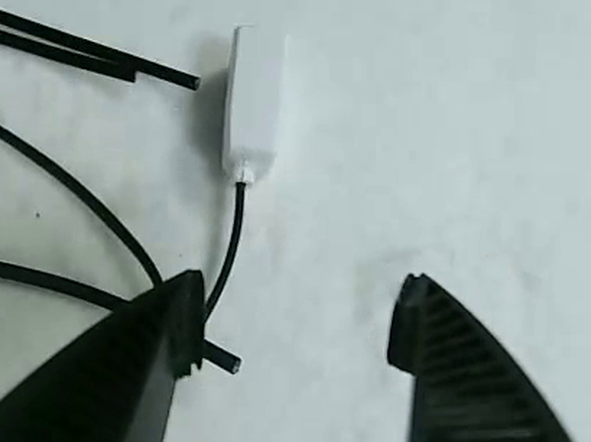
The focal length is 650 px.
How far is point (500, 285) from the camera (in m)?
0.240
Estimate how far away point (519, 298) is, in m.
0.239
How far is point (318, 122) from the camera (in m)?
0.255
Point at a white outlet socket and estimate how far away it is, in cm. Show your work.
Position in the image: (255, 103)
Endpoints: (246, 182), (259, 27)
Size in the image = √((259 − 246)² + (182 − 27)²) = 156 px
Real size ≈ 5.6 cm
Depth = focal length × real size ÷ size in the image = 650 × 5.6 ÷ 156 = 23.3 cm
